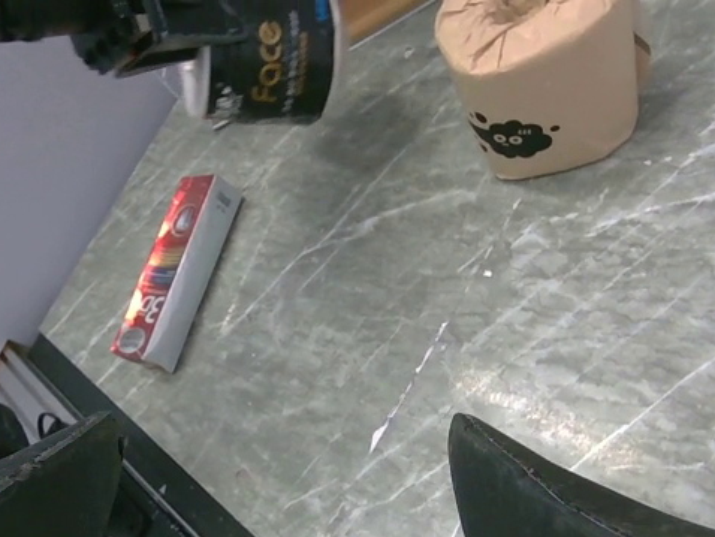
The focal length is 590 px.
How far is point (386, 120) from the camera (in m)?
0.528
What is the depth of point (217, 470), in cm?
49.5
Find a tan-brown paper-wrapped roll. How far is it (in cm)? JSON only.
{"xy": [546, 71], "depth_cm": 33.2}
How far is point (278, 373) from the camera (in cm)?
49.4
